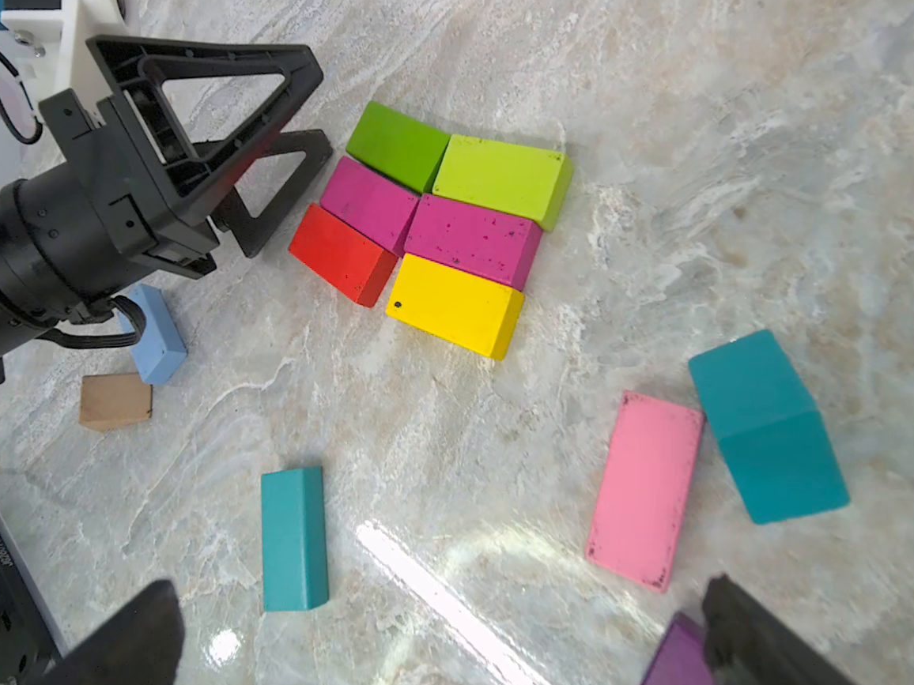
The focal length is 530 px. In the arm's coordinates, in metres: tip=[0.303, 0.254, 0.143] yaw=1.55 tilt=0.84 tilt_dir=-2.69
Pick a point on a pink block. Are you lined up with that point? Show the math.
Pink block: at (654, 445)
Where the gripper would land if lowered vertically: (596, 533)
Error right in the picture ≈ 0.022 m
Error up in the picture ≈ 0.029 m
Picture right, in the arm's axes = (cos(yaw), sin(yaw)) = (cos(1.55), sin(1.55)) = (0.021, 1.000)
Picture up, in the arm's axes = (-sin(yaw), cos(yaw)) = (-1.000, 0.021)
Move = error right · picture right + error up · picture up = 0.022 · (0.021, 1.000) + 0.029 · (-1.000, 0.021) = (-0.029, 0.023) m
New position = tip + move = (0.303, 0.254) + (-0.029, 0.023) = (0.274, 0.277) m
Length of the move = √((-0.029)² + 0.023²) = 0.037 m
Lined up (within 0.02 m)? 0.037 ≥ 0.02, so no
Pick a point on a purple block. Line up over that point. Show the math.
Purple block: at (364, 197)
Where the gripper would land if lowered vertically: (596, 533)
Error right in the picture ≈ -0.110 m
Error up in the picture ≈ 0.147 m
Picture right, in the arm's axes = (cos(yaw), sin(yaw)) = (cos(1.55), sin(1.55)) = (0.021, 1.000)
Picture up, in the arm's axes = (-sin(yaw), cos(yaw)) = (-1.000, 0.021)
Move = error right · picture right + error up · picture up = -0.110 · (0.021, 1.000) + 0.147 · (-1.000, 0.021) = (-0.149, -0.107) m
New position = tip + move = (0.303, 0.254) + (-0.149, -0.107) = (0.154, 0.147) m
Length of the move = √((-0.149)² + (-0.107)²) = 0.183 m
Lined up to begin with (within 0.02 m)? 0.183 ≥ 0.02, so no
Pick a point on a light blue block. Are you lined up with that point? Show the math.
Light blue block: at (760, 405)
Where the gripper would land if lowered vertically: (596, 533)
Error right in the picture ≈ 0.057 m
Error up in the picture ≈ 0.040 m
Picture right, in the arm's axes = (cos(yaw), sin(yaw)) = (cos(1.55), sin(1.55)) = (0.021, 1.000)
Picture up, in the arm's axes = (-sin(yaw), cos(yaw)) = (-1.000, 0.021)
Move = error right · picture right + error up · picture up = 0.057 · (0.021, 1.000) + 0.040 · (-1.000, 0.021) = (-0.039, 0.058) m
New position = tip + move = (0.303, 0.254) + (-0.039, 0.058) = (0.264, 0.312) m
Length of the move = √((-0.039)² + 0.058²) = 0.070 m
Lined up (within 0.02 m)? 0.070 ≥ 0.02, so no
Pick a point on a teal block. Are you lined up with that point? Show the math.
Teal block: at (296, 583)
Where the gripper would land if lowered vertically: (596, 533)
Error right in the picture ≈ -0.142 m
Error up in the picture ≈ -0.029 m
Picture right, in the arm's axes = (cos(yaw), sin(yaw)) = (cos(1.55), sin(1.55)) = (0.021, 1.000)
Picture up, in the arm's axes = (-sin(yaw), cos(yaw)) = (-1.000, 0.021)
Move = error right · picture right + error up · picture up = -0.142 · (0.021, 1.000) + (-0.029) · (-1.000, 0.021) = (0.026, -0.143) m
New position = tip + move = (0.303, 0.254) + (0.026, -0.143) = (0.329, 0.111) m
Length of the move = √(0.026² + (-0.143)²) = 0.145 m
Lined up (within 0.02 m)? 0.145 ≥ 0.02, so no
